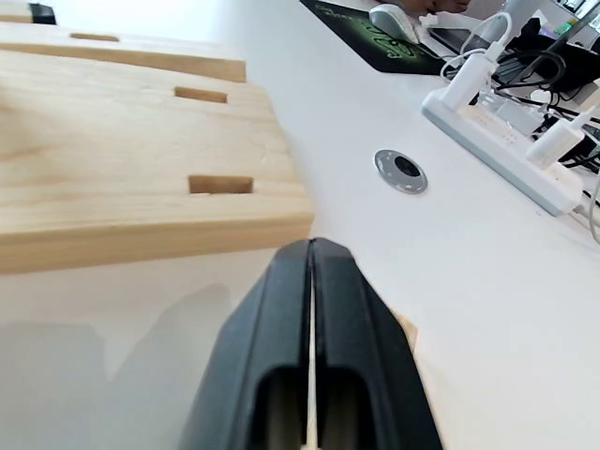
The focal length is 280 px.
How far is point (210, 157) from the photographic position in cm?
16.3

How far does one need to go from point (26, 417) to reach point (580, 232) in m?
0.49

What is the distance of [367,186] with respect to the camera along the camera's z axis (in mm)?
246

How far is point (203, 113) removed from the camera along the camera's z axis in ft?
0.60

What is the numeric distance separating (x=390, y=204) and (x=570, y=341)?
0.17 metres

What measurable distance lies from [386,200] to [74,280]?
21.4 centimetres

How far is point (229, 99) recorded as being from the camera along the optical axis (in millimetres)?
200

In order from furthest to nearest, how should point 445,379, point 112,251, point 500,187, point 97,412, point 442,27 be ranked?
point 442,27 > point 500,187 > point 445,379 > point 112,251 > point 97,412

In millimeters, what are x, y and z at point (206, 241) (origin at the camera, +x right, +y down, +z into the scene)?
(-51, 2, 146)

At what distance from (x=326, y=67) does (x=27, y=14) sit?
0.972ft

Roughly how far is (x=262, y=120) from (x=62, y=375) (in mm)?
174

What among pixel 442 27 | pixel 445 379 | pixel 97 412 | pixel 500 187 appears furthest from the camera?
pixel 442 27

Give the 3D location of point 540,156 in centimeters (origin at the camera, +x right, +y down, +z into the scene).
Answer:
(27.3, -9.5, 33.0)

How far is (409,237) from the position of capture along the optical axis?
22.3 centimetres

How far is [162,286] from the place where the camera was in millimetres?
137

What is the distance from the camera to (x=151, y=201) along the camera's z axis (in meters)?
0.13

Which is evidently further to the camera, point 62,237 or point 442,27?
point 442,27

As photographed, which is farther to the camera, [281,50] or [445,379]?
[281,50]

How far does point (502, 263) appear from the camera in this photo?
243 mm

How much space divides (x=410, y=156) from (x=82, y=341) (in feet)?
1.00

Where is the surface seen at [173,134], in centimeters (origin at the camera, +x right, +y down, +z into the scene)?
(-7.6, -5.9, 16.4)

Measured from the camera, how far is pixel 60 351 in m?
0.11

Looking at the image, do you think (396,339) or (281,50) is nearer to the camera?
(396,339)
